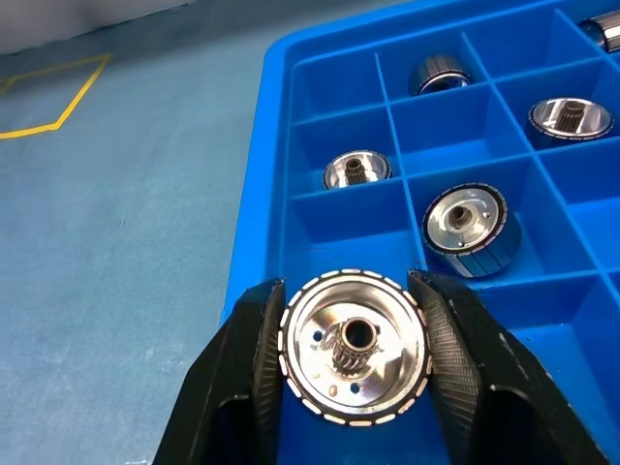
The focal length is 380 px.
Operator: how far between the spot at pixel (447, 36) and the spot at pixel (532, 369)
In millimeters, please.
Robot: 208 mm
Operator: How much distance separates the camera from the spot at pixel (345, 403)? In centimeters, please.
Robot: 8.8 cm
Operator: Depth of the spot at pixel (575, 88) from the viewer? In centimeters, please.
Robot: 18.6 cm
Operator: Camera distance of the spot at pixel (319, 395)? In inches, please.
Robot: 3.4 in
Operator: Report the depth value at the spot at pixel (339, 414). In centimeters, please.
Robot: 8.5 cm
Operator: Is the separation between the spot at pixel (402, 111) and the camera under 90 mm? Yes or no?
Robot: no
